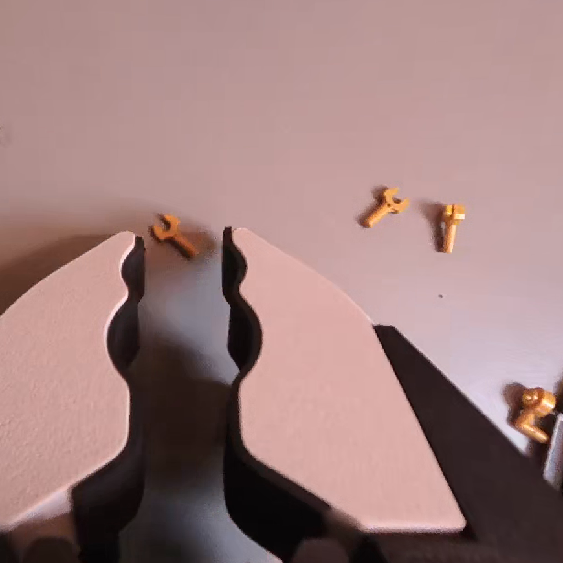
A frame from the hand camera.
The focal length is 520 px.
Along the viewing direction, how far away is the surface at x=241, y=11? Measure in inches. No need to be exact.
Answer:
6 in
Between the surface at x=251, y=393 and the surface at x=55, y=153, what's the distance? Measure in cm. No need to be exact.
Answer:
10 cm
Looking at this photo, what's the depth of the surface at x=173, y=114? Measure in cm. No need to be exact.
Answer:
15 cm
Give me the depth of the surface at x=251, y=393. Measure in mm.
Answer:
82 mm
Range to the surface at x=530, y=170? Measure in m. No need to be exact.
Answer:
0.18 m
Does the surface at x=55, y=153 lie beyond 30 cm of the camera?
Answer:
no
